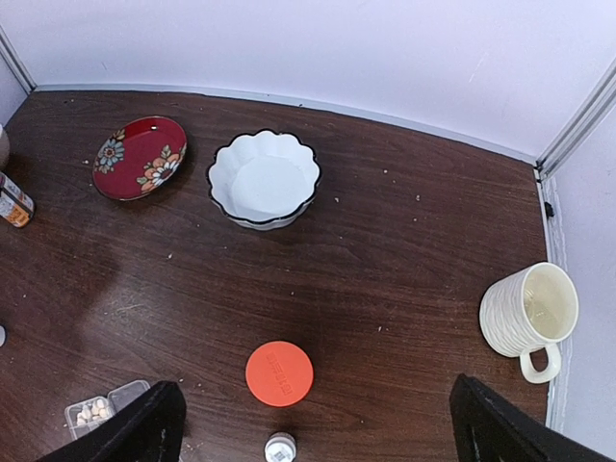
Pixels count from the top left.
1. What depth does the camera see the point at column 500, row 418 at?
I'd say 6.6 cm.
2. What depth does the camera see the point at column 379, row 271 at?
38.3 cm from the camera.
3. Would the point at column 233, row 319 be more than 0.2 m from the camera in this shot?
yep
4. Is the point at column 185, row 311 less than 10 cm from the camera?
nope
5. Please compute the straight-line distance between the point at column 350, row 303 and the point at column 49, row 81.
Around 82.9 cm.
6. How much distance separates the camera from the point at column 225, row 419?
Estimated at 29.9 cm.
